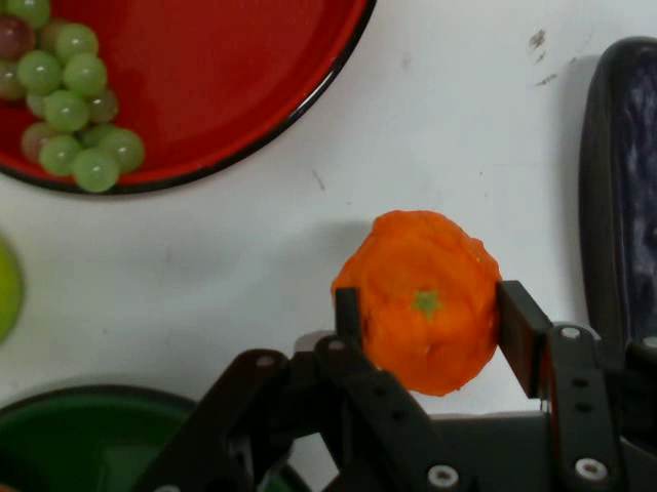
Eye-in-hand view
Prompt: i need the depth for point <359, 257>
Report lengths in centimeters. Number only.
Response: 20.6

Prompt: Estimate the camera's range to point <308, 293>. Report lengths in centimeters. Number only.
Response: 27.9

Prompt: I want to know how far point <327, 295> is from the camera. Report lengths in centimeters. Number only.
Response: 27.8

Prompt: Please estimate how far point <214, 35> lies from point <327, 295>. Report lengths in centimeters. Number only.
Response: 13.4

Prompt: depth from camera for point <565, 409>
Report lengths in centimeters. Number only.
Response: 10.9

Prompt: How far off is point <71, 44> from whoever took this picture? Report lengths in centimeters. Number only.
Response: 26.4

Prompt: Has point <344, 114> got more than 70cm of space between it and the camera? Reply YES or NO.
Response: NO.

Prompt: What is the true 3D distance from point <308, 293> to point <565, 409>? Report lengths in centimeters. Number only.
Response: 17.7

